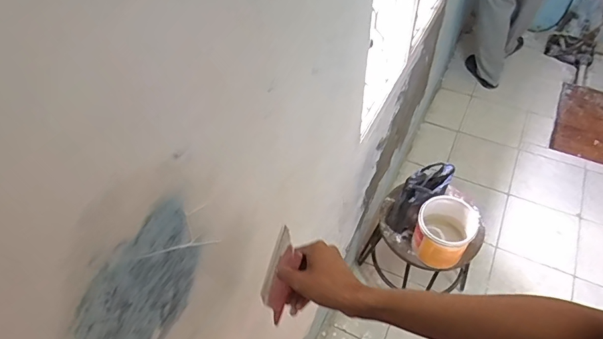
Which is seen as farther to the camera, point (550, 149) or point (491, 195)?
point (550, 149)

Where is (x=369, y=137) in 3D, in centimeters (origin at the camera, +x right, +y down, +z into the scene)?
(20.5, -9.7, 122.5)

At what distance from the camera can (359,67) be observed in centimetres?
83.5

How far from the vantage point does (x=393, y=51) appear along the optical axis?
1.197m

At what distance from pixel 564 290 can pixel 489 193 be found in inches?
19.22

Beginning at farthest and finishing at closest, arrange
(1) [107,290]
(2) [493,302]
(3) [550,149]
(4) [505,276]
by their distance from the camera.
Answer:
(3) [550,149]
(4) [505,276]
(2) [493,302]
(1) [107,290]

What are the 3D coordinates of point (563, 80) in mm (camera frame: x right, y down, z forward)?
(1552, -529, 2412)

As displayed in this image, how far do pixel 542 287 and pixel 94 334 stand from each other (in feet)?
5.911

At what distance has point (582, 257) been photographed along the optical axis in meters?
1.703

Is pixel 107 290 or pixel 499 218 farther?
pixel 499 218

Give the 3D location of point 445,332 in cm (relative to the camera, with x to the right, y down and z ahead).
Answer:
(16.4, 18.5, 46.3)

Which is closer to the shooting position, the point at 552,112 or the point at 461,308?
the point at 461,308

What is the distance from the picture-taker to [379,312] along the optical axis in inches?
19.07

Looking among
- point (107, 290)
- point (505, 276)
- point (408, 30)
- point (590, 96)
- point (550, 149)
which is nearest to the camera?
point (107, 290)

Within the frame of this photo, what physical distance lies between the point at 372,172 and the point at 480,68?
1.326 m

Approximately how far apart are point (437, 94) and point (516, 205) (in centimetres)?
75.2

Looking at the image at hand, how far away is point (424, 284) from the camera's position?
1643 millimetres

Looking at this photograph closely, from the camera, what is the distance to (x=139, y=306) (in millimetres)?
432

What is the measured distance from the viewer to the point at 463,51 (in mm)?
2455

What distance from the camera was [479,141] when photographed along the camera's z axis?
2.082 m

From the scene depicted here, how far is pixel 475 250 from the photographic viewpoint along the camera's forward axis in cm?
126.5

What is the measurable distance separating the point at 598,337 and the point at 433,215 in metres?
0.841

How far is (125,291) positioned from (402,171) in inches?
63.88
